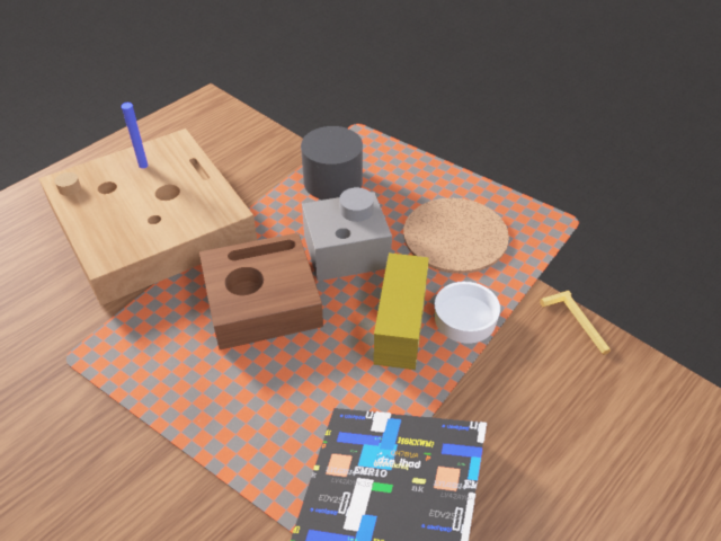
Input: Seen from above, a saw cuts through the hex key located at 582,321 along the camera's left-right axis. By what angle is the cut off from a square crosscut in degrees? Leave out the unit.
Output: 20
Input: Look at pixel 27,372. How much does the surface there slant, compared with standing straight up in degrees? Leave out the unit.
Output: 90
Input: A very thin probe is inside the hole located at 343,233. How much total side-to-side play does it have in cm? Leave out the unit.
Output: 1.3
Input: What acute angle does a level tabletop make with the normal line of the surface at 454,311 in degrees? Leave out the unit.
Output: 90
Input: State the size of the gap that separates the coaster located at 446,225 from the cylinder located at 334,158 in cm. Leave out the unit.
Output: 5.9
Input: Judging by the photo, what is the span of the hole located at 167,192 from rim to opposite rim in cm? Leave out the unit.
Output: 2.2
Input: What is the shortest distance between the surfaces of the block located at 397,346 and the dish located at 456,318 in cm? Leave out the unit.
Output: 0.9
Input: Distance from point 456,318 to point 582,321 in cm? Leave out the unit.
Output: 10.0
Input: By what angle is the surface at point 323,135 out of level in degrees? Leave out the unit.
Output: 0
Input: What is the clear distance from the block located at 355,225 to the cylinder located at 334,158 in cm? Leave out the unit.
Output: 3.8
